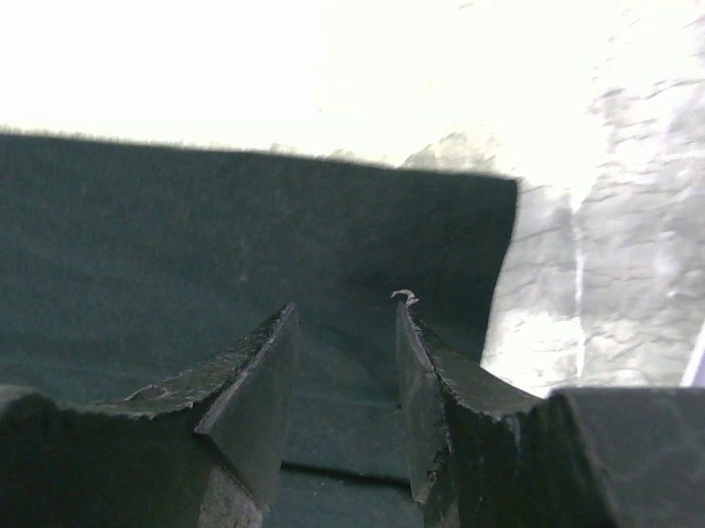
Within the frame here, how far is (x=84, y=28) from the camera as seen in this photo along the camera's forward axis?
15.4 cm

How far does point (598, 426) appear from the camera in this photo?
32 mm

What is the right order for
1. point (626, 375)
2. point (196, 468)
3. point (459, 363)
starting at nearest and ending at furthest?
point (196, 468) → point (459, 363) → point (626, 375)

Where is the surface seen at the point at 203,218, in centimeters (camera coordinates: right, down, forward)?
(-6.3, -1.7, 17.3)

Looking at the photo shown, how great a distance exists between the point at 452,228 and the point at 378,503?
147mm

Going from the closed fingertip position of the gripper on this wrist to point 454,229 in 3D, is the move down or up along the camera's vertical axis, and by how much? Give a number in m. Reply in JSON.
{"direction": "up", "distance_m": 0.031}

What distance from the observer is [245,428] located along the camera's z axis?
0.086 m

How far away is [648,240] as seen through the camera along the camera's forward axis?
0.159 metres

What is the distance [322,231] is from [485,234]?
0.062 meters

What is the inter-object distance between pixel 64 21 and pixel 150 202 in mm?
69

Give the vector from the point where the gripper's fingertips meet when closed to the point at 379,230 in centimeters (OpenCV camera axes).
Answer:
(1.2, -3.0, 1.6)

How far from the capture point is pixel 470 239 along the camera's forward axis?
0.535 ft

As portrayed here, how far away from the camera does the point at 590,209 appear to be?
15.7 cm

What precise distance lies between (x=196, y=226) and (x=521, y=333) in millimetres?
140

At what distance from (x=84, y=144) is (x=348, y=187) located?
4.08 inches

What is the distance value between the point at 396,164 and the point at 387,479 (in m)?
0.151

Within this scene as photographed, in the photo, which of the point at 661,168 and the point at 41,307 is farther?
the point at 41,307

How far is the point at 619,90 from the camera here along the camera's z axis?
0.465 ft

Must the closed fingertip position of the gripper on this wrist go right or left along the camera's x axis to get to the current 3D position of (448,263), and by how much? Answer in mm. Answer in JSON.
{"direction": "right", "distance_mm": 39}

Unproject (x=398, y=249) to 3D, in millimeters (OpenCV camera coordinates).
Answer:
(14, -5, 167)

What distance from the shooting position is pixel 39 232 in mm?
184

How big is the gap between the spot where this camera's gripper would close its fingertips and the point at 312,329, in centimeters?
4.0

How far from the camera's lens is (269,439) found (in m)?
0.107

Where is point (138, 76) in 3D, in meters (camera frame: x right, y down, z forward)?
(-0.082, -0.068, 0.158)

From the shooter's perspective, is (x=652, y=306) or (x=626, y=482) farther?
(x=652, y=306)

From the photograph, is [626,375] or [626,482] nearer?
[626,482]

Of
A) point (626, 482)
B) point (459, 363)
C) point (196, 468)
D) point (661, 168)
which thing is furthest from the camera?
point (661, 168)
